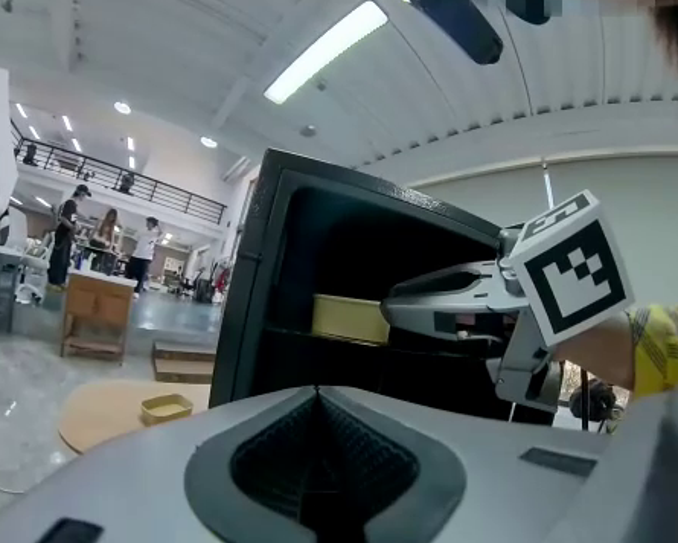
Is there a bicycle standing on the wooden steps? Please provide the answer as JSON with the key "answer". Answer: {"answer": "no"}
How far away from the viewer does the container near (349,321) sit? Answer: Roughly 26 cm from the viewpoint.
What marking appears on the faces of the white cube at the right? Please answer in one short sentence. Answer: The cube bears black-and-white square fiducial marker patterns.
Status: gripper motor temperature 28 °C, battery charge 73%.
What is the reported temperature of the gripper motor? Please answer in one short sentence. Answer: The gripper motor temperature is reported as 28 °C.
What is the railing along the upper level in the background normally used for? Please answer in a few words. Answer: Preventing people from falling.
